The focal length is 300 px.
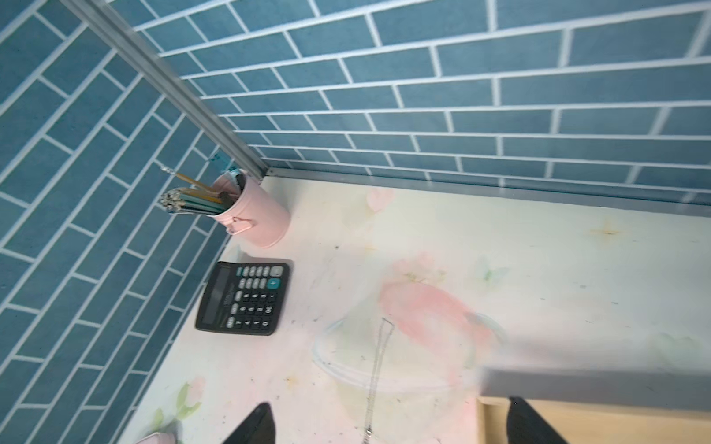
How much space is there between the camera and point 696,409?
241 mm

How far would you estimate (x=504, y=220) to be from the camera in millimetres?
416

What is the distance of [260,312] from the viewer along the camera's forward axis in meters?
0.51

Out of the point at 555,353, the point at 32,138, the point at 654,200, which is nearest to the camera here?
the point at 555,353

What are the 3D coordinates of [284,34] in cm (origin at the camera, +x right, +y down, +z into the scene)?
(-8.6, -21.8, 39.8)

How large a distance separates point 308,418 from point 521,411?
1.313 feet

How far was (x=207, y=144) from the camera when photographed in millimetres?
667

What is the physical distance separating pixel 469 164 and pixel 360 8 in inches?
9.67

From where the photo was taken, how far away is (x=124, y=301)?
22.66 inches

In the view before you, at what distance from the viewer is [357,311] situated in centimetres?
44.9

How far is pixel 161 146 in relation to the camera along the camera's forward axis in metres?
0.60

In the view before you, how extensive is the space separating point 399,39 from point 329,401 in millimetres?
430

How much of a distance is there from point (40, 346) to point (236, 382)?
0.982 ft

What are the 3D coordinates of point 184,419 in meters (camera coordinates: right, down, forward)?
(-0.275, 0.300, 0.491)

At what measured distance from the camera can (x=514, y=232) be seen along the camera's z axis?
1.318 ft

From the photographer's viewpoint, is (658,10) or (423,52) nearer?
(658,10)

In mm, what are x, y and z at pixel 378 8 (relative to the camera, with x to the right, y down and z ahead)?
(26, -203, 317)

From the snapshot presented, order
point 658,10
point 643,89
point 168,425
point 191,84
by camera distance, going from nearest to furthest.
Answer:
point 658,10 → point 643,89 → point 168,425 → point 191,84

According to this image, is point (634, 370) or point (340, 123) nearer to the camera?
point (634, 370)

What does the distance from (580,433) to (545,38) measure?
14.29 inches

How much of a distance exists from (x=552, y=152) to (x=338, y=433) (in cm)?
43.9

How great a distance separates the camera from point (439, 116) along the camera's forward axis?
1.305ft
